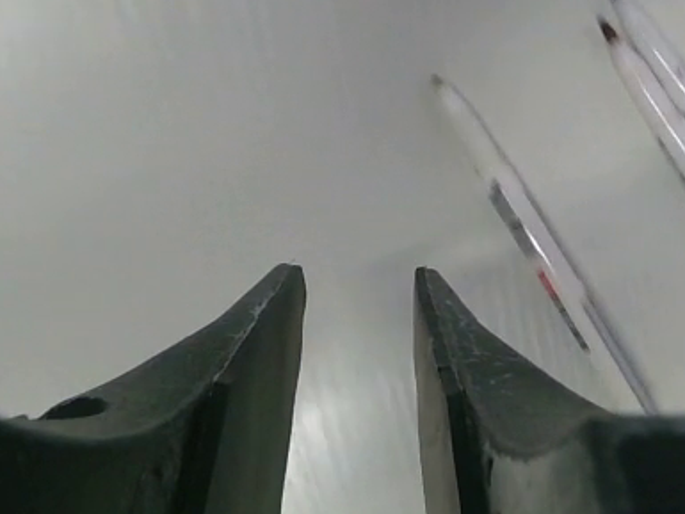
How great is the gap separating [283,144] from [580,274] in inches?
3.81

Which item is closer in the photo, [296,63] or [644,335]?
[296,63]

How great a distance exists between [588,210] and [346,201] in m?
0.073

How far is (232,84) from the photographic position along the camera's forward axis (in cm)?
18.9

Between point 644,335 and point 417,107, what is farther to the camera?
point 644,335

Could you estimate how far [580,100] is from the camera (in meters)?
0.197

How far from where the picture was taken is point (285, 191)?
0.196m

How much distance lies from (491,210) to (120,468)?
6.48 inches

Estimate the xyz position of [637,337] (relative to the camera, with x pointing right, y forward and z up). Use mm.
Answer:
(92, 214, -25)

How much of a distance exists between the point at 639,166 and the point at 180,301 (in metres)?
0.140

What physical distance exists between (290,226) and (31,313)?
0.246ft

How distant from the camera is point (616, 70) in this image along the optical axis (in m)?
0.195

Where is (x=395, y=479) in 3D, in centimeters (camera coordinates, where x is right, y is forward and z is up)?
(1.7, 21.7, -6.7)

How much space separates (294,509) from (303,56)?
13.4 centimetres

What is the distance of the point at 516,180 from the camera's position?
7.84 inches

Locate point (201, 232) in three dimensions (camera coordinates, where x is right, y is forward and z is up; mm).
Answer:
(-39, 197, 7)

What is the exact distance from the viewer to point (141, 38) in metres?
0.184

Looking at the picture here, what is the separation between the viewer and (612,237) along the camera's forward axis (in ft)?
0.677

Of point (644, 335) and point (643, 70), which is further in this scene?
point (644, 335)

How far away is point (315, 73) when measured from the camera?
0.622ft

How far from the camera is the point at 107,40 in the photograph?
0.184m
